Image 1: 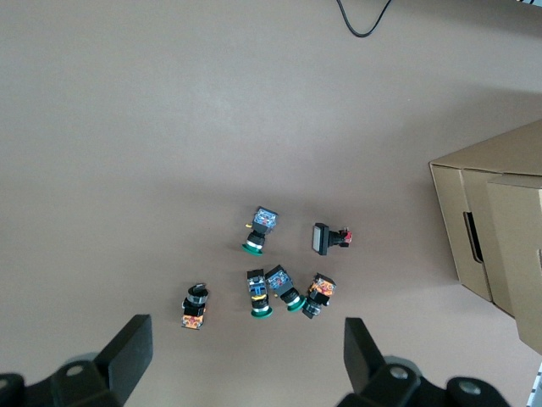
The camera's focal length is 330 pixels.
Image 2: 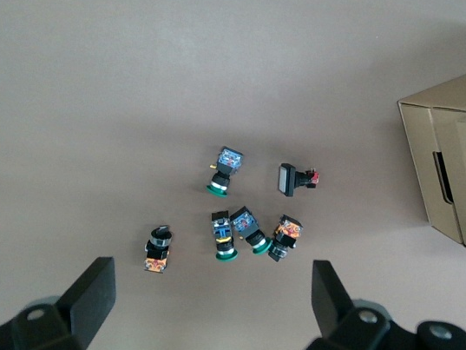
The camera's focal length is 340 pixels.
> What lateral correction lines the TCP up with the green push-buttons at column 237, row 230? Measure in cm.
1.2 cm right
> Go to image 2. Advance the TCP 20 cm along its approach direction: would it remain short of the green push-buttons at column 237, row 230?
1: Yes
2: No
1
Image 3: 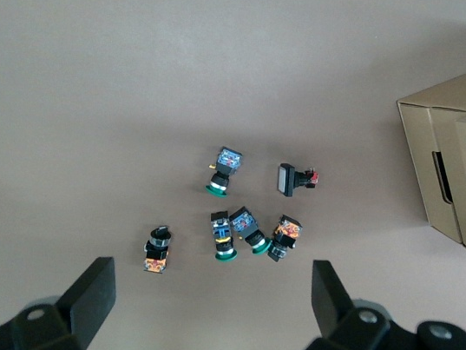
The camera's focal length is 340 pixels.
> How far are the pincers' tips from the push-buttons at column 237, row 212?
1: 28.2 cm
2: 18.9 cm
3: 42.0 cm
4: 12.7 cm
3
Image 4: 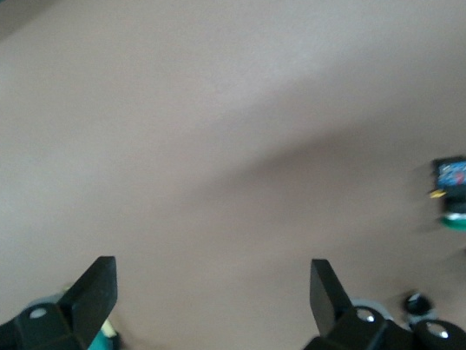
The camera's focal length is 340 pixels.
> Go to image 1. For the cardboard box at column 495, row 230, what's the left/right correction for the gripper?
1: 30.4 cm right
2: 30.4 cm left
1
